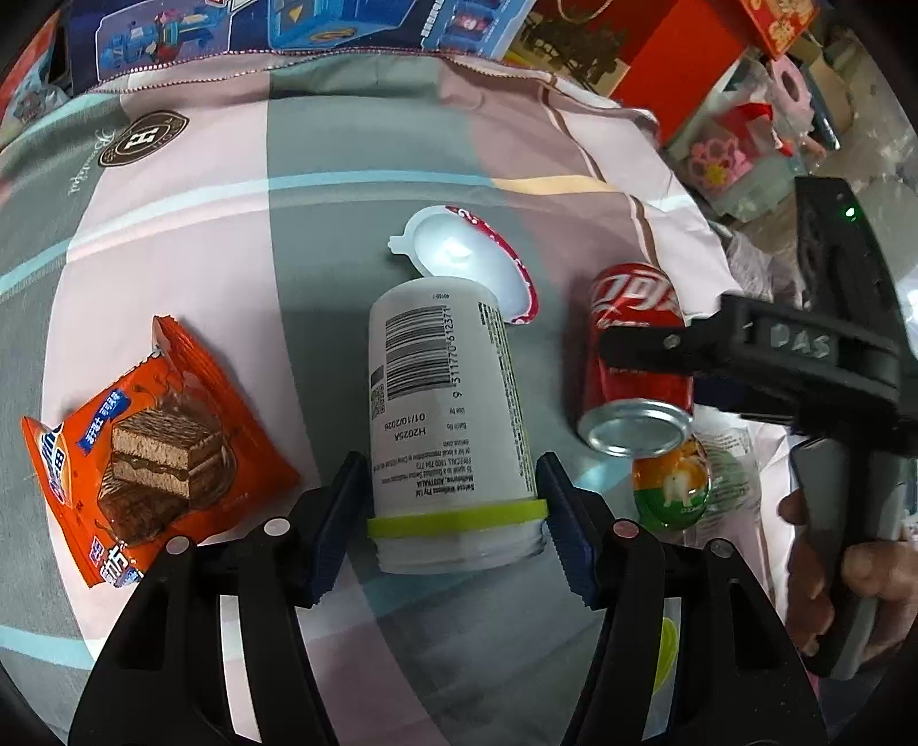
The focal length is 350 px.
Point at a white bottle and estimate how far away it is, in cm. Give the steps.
Pixel: (442, 391)
Edge pixels: (369, 425), (524, 425)
Span in the image = 524 − 369 = 155 px
Physical span ≈ 4.4 cm
Depth = focal length × physical span / span in the image = 350 × 4.4 / 155 = 9.9 cm
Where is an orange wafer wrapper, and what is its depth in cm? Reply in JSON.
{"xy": [150, 435], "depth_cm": 7.3}
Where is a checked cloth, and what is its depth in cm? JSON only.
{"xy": [229, 229], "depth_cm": 14.3}
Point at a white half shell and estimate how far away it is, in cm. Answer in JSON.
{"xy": [465, 252], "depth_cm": 16.3}
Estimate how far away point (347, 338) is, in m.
0.14
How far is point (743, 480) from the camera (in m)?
0.16
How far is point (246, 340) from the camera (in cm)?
12.7
